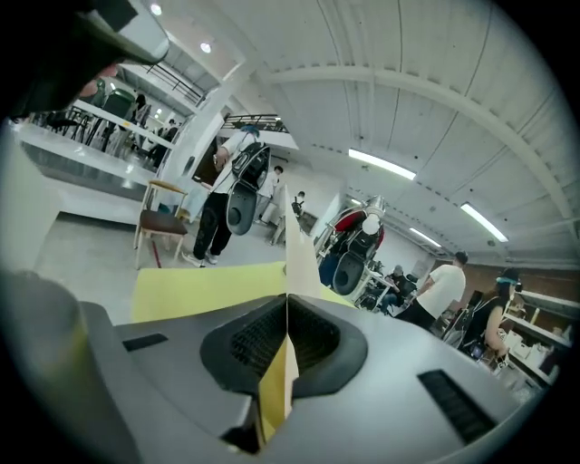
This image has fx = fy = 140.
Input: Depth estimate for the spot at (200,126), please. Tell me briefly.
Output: The spot at (200,126) is at a depth of 4.3 feet.
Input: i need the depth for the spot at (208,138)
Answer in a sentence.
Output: The distance from the camera to the spot at (208,138) comes out to 9.4 feet.
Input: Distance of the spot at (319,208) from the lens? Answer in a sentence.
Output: From the lens, the spot at (319,208) is about 14.2 feet away.
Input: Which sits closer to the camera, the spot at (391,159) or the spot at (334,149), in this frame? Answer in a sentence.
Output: Measured from the camera, the closer of the spot at (391,159) and the spot at (334,149) is the spot at (391,159).
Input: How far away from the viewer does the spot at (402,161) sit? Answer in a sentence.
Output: The distance between the lens and the spot at (402,161) is 6.5 feet.
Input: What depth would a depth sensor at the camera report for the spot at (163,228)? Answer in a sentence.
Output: The range from the camera to the spot at (163,228) is 2.8 feet.
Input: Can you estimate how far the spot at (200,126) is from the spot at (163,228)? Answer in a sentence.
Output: The distance from the spot at (163,228) to the spot at (200,126) is 4.5 feet.
